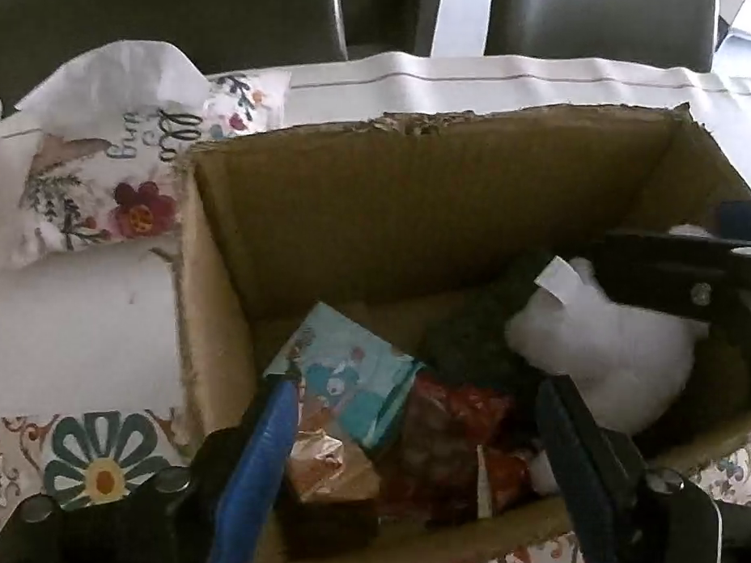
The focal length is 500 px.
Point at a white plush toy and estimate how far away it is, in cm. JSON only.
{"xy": [610, 357], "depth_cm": 21.0}
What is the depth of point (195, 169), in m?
0.16
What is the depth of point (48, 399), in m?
0.24
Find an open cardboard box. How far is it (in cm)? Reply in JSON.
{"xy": [392, 211], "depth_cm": 21.9}
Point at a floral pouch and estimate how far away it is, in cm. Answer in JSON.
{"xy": [116, 171], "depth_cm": 26.8}
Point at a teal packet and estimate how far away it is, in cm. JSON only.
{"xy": [359, 381], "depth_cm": 23.5}
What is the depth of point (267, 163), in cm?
17.4
